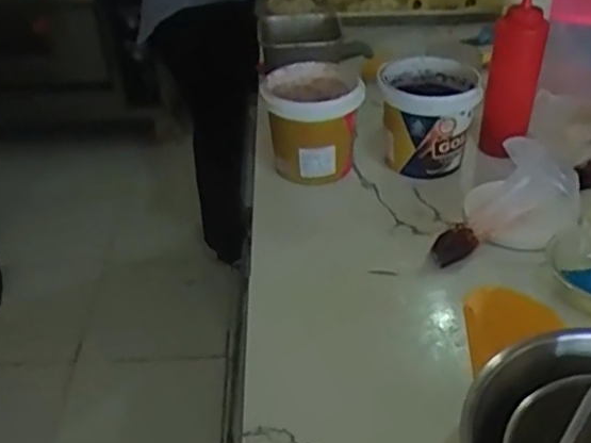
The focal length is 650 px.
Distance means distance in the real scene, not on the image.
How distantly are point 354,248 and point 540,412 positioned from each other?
32.4 centimetres

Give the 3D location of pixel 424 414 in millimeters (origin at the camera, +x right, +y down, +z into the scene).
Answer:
(133, 200, 672)

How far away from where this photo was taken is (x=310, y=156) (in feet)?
2.713

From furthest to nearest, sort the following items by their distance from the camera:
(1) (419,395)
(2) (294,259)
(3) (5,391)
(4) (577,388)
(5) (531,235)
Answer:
1. (3) (5,391)
2. (2) (294,259)
3. (5) (531,235)
4. (1) (419,395)
5. (4) (577,388)

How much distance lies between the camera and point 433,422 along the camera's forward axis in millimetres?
666

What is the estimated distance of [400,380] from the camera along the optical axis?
0.694 metres

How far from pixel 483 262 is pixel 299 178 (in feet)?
0.883

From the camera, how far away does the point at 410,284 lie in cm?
71.9

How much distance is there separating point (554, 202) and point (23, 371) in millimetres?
1408

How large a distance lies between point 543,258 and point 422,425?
0.218 m

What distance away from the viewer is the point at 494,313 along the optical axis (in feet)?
2.192

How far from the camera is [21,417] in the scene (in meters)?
1.704

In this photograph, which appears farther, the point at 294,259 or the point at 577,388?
the point at 294,259

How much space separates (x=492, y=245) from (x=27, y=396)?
138.9 cm

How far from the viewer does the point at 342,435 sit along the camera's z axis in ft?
2.254

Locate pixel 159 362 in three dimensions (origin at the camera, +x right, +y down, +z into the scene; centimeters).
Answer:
(-35.0, 36.2, 165.7)

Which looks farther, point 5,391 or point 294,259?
point 5,391

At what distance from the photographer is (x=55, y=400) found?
169.7 cm

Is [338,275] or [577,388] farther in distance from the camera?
[338,275]

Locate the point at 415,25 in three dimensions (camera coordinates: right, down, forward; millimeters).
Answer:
(235, -383, 1262)

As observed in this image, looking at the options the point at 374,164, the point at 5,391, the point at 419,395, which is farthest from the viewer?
the point at 5,391

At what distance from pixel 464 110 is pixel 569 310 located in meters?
0.278

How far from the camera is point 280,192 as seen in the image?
897mm
